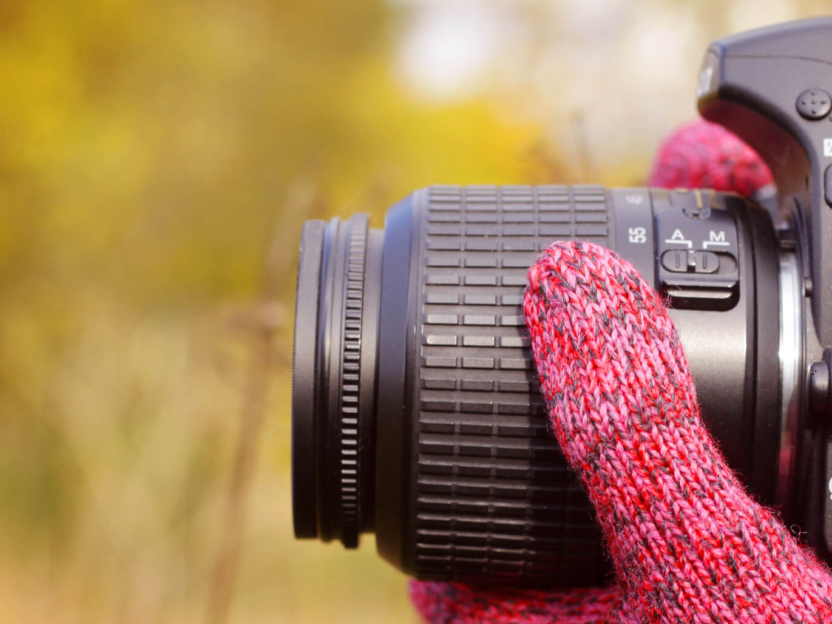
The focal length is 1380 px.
Give the depth of the lens filter ring at 328,380 relative to the camera. No need to be exact.

about 246 mm

Please check if the lens barrel's width goes beyond 40 mm.

yep

how long the lens filter ring at 328,380 is? No need to be exact.

about 57 mm

What's the camera depth reading for the textured rubber grip at 491,394? No need to be exact.

about 240 mm

What is the maximum extent of the textured rubber grip at 491,394? No need to be exact.

about 69 mm

Now find how far the textured rubber grip at 491,394 is from the lens barrel at 473,379. No need to be exact.

about 4 mm

